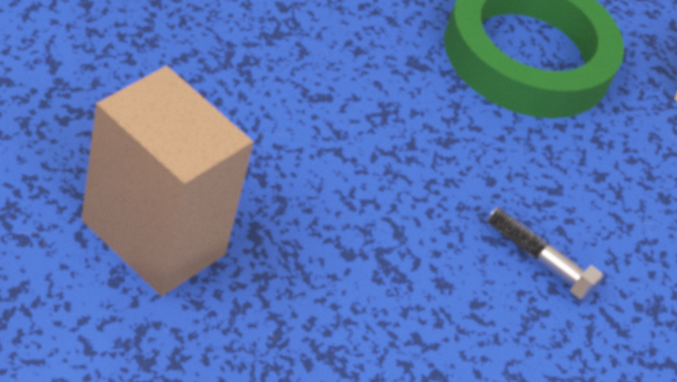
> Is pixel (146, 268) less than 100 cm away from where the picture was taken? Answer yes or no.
Yes.
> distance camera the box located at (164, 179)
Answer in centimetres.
69 cm.
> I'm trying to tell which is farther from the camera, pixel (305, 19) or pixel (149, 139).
Pixel (305, 19).
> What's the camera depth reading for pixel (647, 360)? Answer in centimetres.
79 cm.
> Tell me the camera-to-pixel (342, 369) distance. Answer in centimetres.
74 cm.
